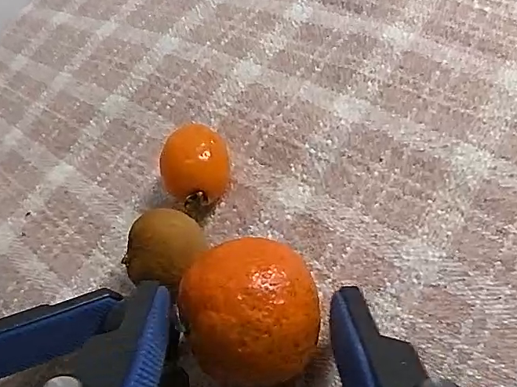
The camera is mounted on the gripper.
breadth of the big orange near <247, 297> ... 33 millimeters
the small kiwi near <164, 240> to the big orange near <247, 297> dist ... 44 millimeters
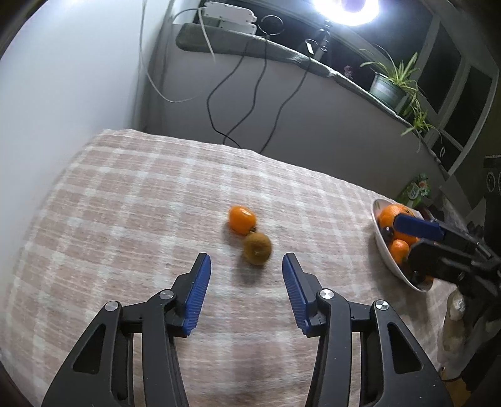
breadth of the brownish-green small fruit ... 24 millimeters
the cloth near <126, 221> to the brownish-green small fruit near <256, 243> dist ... 118 millimeters
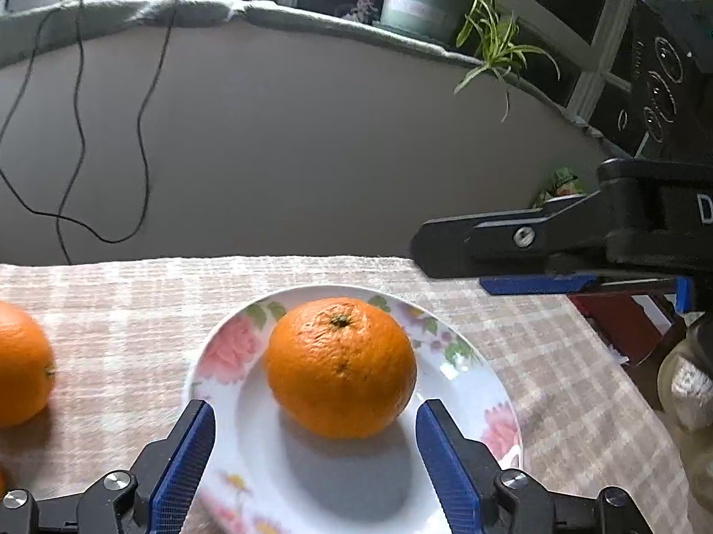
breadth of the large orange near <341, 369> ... 71 millimeters
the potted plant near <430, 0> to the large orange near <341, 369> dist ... 607 millimeters
